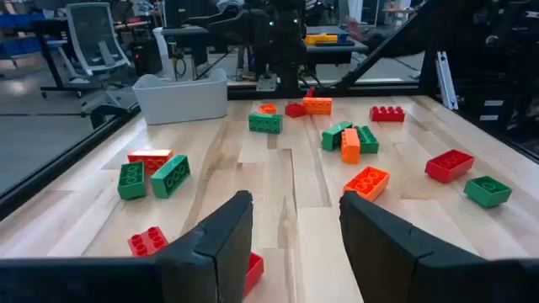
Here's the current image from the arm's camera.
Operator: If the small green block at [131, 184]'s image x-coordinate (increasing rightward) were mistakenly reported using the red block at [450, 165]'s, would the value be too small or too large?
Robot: too large
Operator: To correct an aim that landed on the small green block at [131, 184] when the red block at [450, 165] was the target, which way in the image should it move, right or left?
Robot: right
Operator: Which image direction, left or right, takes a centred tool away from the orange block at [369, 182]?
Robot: left
